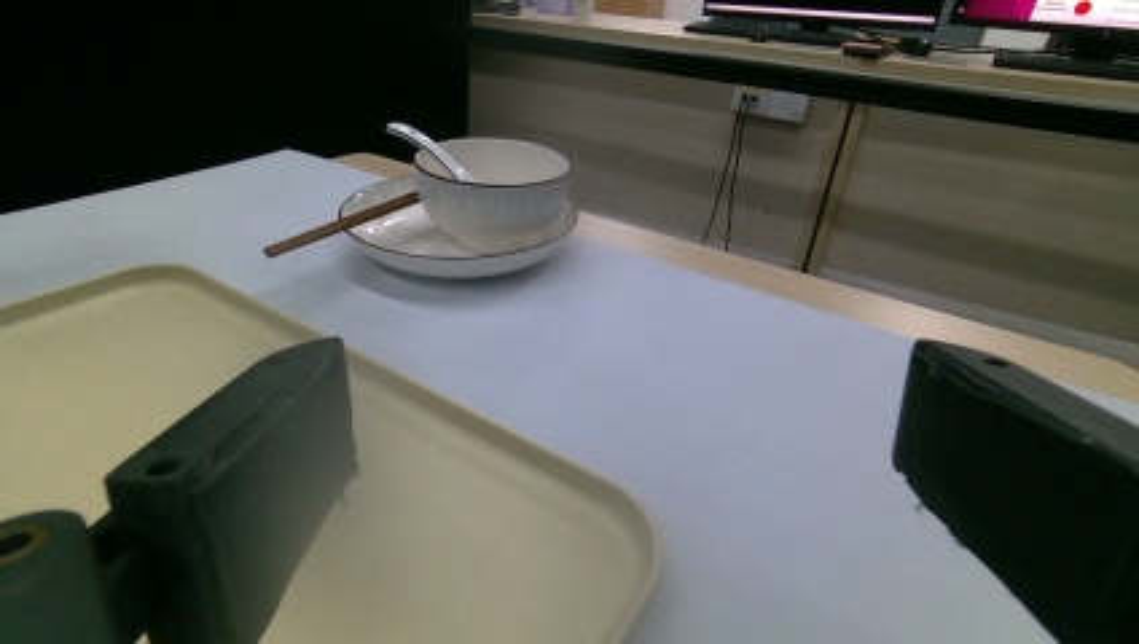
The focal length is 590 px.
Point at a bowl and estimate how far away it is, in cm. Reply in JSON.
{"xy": [495, 213], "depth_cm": 39.4}
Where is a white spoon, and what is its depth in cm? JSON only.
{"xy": [396, 127], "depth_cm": 43.7}
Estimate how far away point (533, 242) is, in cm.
41.9
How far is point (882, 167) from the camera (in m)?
1.370
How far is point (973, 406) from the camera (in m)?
0.075
